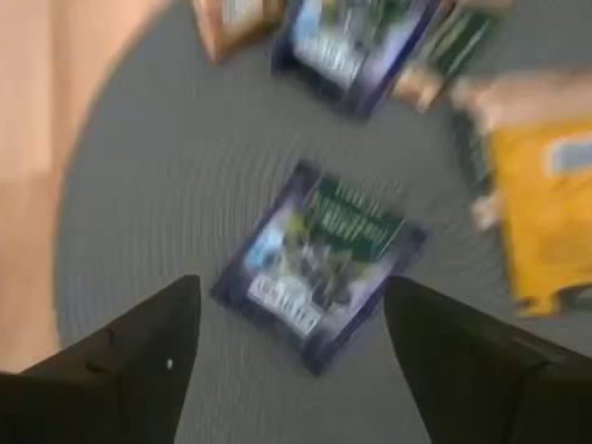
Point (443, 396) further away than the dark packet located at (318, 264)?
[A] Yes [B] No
[B] No
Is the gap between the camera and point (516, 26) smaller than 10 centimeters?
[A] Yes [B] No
[B] No
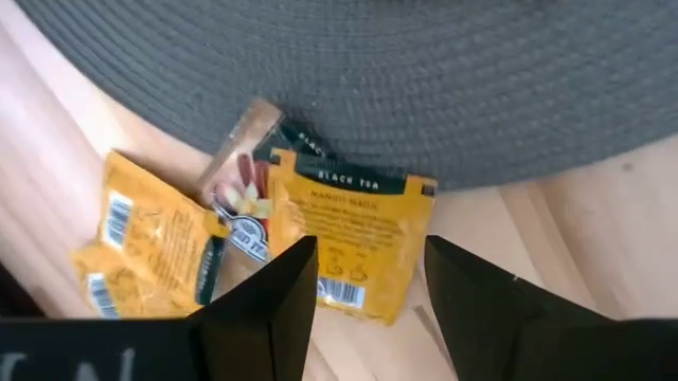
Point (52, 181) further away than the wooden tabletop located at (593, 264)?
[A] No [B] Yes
[B] Yes
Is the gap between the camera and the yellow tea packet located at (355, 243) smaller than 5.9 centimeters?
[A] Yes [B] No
[B] No
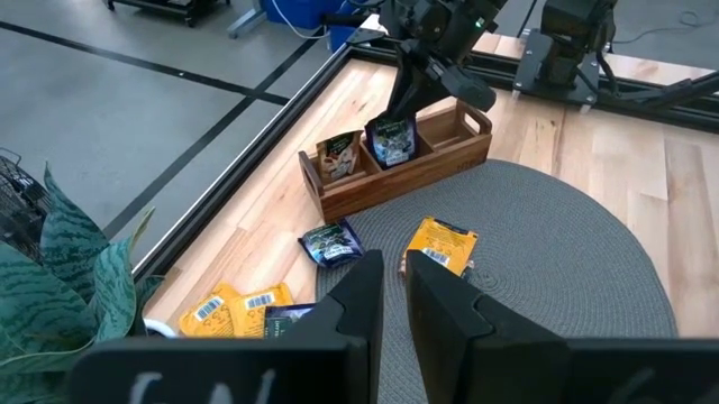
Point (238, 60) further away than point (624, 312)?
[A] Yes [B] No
[A] Yes
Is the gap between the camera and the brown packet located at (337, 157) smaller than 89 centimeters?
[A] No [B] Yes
[B] Yes
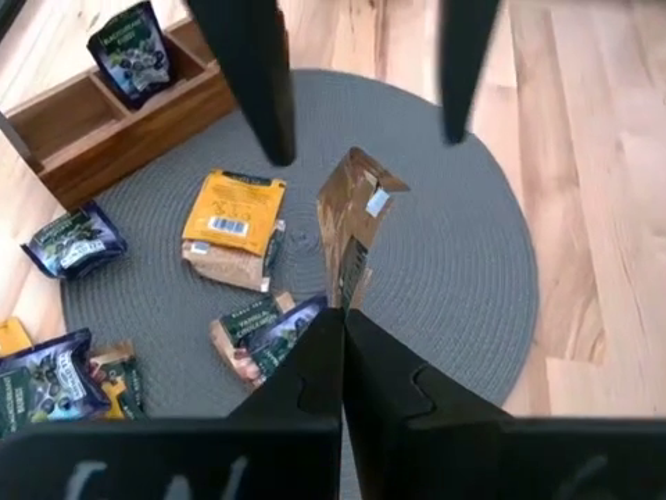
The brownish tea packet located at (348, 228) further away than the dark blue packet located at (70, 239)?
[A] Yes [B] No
[B] No
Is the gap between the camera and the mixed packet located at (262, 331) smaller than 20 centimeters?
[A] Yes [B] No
[B] No
